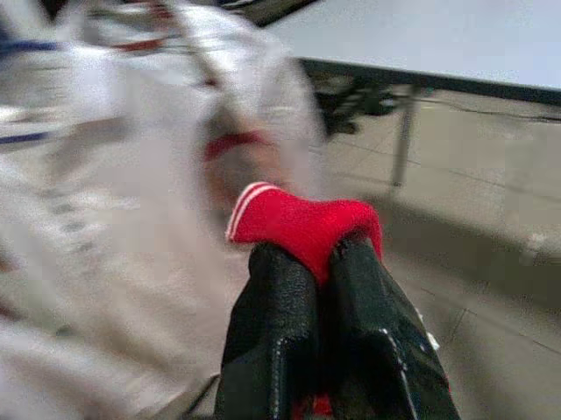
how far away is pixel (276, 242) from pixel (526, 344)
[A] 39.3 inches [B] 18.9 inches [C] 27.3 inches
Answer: A
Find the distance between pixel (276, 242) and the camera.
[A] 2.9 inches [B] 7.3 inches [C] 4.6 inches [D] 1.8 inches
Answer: A
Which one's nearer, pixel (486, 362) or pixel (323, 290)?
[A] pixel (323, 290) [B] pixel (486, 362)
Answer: A
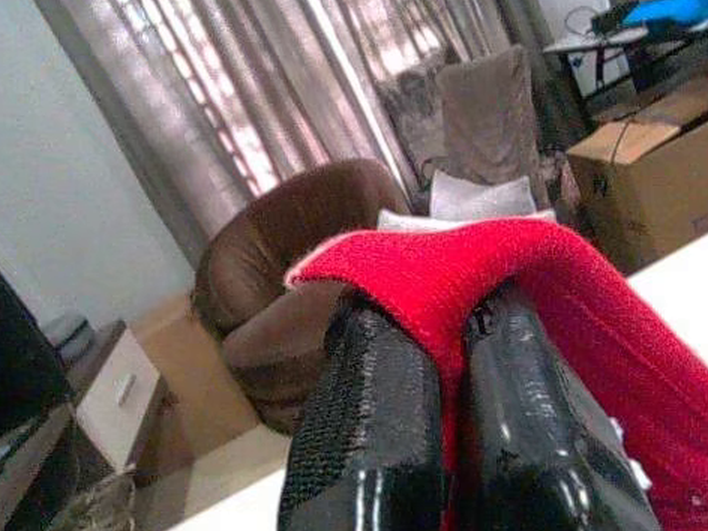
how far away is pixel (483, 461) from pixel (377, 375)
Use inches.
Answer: 0.5 inches
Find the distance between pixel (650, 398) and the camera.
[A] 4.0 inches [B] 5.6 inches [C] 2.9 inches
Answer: A
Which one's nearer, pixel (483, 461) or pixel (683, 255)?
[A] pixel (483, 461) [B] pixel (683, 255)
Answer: A
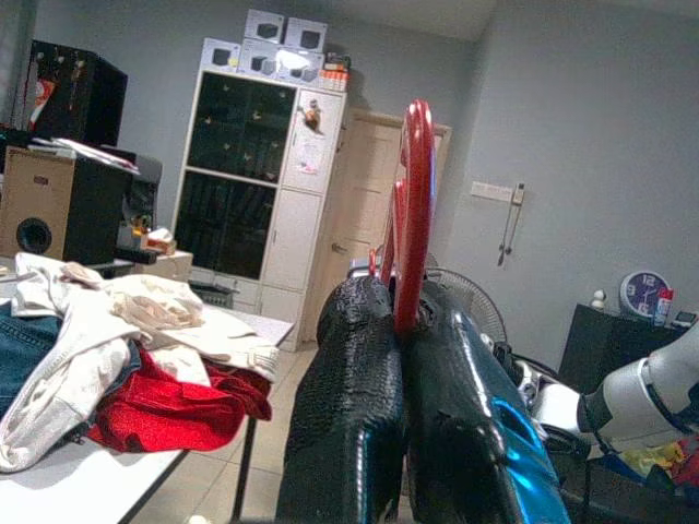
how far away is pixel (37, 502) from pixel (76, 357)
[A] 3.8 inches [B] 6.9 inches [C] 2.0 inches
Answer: B
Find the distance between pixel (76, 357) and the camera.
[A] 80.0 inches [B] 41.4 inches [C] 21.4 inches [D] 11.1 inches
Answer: C
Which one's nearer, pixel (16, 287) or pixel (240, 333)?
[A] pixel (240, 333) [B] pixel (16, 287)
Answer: B
